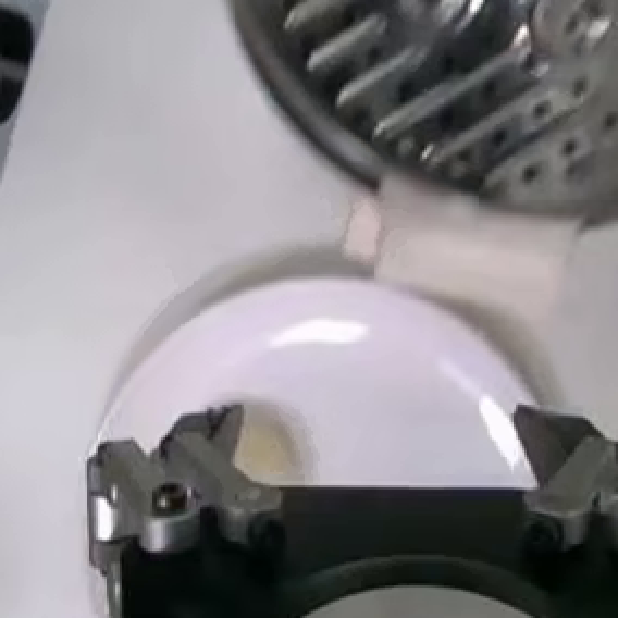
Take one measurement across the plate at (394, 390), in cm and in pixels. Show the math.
True size ≈ 25.9 cm
Edge pixels: (129, 374), (527, 388)
Size in the image = √((527 - 129)² + (388 - 374)²) = 398 px
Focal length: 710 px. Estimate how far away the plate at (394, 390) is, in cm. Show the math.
Distance = focal length × true size / size in the image = 710 × 25.9 / 398 = 46.2 cm
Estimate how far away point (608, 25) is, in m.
0.353
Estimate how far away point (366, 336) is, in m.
0.476
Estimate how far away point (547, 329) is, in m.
0.491
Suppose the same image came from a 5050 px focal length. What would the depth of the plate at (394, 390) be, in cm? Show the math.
Distance = focal length × true size / size in the image = 5050 × 25.9 / 398 = 328.6 cm
